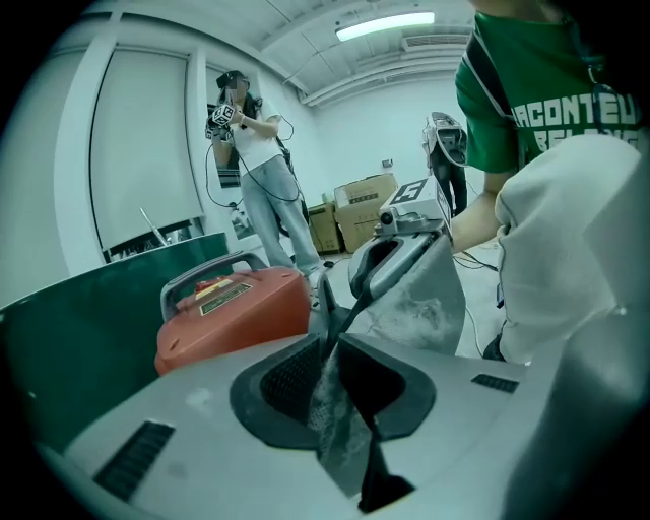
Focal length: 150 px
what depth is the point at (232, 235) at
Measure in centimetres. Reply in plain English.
From the lens, the point at (232, 235) is about 110.6 cm away.
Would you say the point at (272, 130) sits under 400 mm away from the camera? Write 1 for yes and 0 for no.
0
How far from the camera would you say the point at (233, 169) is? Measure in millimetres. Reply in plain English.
Looking through the camera, the point at (233, 169) is about 1293 mm away.
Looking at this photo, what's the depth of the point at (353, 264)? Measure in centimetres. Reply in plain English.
Relative to the camera, the point at (353, 264) sits at a depth of 18.6 cm.
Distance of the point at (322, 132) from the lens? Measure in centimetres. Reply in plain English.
From the lens, the point at (322, 132) is about 239.7 cm away.
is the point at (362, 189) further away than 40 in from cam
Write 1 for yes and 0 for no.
1
